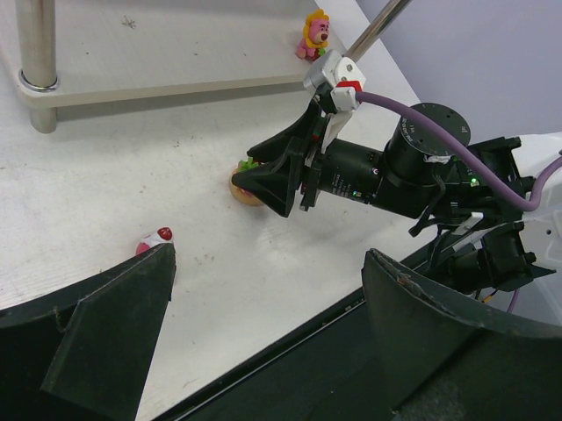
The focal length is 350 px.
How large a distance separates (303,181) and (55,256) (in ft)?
0.80

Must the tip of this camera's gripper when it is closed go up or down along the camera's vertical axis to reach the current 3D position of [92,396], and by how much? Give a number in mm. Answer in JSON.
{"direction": "down", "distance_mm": 28}

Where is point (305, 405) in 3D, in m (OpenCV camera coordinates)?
(0.028, 0.208, 0.373)

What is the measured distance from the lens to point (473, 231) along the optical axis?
33.1 cm

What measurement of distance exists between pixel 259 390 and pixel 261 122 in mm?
360

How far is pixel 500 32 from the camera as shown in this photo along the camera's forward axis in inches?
27.59

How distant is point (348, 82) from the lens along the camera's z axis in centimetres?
27.9

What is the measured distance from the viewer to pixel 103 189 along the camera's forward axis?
0.36 metres

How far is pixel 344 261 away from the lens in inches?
19.18

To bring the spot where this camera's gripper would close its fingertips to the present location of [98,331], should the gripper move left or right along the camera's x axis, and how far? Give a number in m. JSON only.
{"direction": "left", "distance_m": 0.041}

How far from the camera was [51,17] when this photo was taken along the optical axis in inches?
10.10

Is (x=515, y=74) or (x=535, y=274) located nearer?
(x=535, y=274)

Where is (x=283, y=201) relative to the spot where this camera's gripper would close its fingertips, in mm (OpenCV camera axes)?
(9, -31, 220)

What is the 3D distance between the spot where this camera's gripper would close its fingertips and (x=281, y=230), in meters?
0.30

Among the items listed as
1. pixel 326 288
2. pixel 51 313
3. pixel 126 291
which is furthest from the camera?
pixel 326 288

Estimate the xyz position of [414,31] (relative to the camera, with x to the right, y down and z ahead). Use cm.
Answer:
(32.8, -44.6, 83.0)

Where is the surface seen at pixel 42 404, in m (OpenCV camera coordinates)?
(-0.049, 0.039, 0.071)

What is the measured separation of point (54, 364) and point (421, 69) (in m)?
0.94

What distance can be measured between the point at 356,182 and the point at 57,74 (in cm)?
29.9

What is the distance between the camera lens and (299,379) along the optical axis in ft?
1.26

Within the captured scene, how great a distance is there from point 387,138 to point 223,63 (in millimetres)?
372

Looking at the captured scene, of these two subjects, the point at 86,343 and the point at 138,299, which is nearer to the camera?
the point at 86,343

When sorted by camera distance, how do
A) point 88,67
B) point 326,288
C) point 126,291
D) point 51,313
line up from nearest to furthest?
point 51,313
point 126,291
point 88,67
point 326,288

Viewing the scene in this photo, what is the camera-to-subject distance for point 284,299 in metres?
0.41

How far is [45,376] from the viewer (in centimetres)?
6.8

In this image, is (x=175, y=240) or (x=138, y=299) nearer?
(x=138, y=299)

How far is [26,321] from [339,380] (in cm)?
40.0
